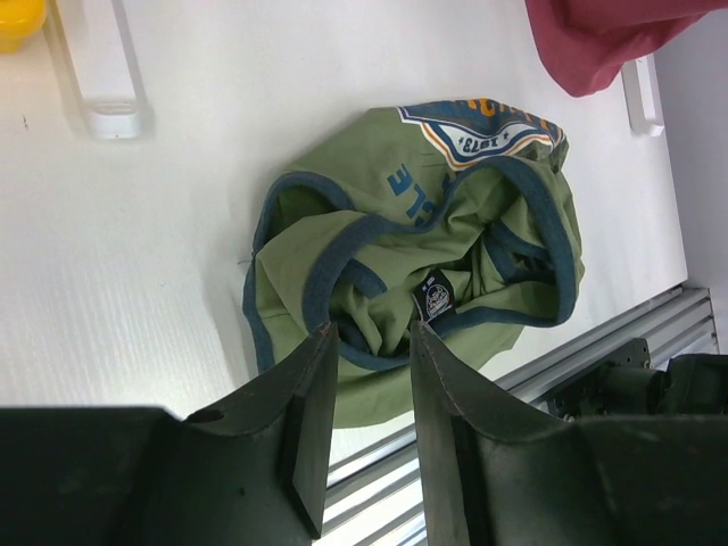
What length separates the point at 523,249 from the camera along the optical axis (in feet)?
1.119

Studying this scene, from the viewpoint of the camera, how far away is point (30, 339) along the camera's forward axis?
24.8 cm

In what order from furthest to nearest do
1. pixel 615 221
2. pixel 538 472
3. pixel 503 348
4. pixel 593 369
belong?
pixel 615 221 > pixel 593 369 > pixel 503 348 > pixel 538 472

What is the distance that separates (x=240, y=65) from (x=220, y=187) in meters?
0.091

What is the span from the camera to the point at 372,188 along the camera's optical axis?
323mm

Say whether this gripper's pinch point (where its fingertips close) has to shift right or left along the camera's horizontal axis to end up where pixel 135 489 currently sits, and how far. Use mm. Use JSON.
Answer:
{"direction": "left", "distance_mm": 18}

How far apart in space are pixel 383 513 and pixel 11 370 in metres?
0.284

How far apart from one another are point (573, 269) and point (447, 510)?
0.310 meters

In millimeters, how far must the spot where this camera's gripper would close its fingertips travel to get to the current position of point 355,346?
147

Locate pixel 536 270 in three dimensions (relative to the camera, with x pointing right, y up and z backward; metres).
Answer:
(0.144, 0.003, -0.383)

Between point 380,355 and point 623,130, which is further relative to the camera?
point 623,130

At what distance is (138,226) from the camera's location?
278mm

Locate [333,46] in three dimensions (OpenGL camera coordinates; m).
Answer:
(-0.029, 0.183, -0.356)

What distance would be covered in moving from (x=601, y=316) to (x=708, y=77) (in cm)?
38.2

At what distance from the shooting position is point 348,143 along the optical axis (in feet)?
1.089

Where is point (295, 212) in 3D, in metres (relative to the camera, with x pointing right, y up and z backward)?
(-0.051, 0.042, -0.306)

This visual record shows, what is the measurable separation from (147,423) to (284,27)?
14.28 inches

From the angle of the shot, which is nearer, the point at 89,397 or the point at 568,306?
the point at 89,397

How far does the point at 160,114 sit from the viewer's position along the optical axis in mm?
287

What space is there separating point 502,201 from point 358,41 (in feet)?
0.588

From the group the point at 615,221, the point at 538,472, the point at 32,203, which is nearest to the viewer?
the point at 538,472

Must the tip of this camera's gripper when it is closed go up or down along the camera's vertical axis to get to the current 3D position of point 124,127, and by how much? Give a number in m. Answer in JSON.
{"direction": "up", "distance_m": 0.103}

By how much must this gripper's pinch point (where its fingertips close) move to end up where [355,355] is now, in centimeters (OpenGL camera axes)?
(-1.0, -3.3, -13.6)

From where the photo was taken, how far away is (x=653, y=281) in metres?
0.609

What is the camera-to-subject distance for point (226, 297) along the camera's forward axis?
0.306 meters

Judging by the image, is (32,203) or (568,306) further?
(568,306)

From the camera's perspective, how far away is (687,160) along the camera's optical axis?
0.643 m
